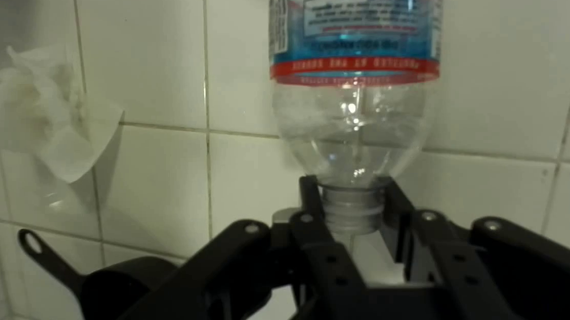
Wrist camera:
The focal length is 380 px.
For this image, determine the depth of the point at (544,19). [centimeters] 19.6
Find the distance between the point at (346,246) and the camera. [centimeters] 26.3
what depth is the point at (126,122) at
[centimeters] 29.4
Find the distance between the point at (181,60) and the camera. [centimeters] 26.6
